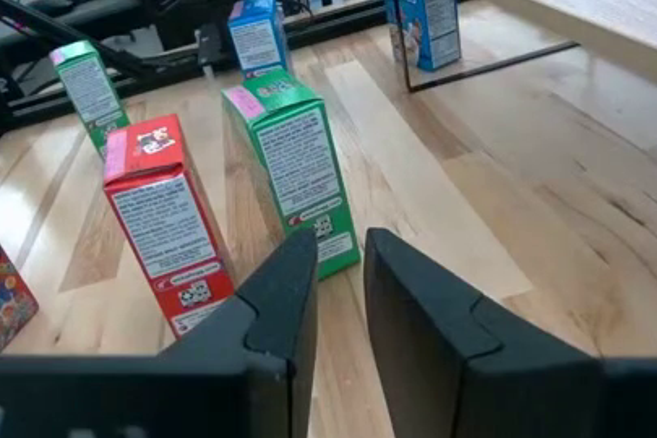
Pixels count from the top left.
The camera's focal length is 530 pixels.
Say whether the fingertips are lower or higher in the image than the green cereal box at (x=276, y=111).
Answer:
The fingertips are lower in the image.
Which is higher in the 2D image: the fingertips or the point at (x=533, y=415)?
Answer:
The fingertips are higher in the 2D image.
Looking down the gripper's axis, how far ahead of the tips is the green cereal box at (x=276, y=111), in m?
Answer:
0.183m from the fingertips.
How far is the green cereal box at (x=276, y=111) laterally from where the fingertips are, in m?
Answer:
Roughly 0.018m left.
